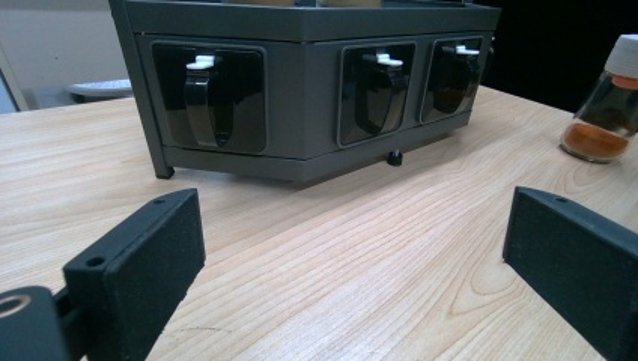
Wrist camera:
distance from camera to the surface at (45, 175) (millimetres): 280
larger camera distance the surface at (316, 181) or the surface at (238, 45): surface at (316, 181)
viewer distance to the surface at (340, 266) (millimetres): 216
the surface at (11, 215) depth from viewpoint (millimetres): 234
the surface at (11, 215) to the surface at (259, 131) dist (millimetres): 188
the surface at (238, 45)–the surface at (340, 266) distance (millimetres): 160
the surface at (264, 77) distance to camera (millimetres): 221
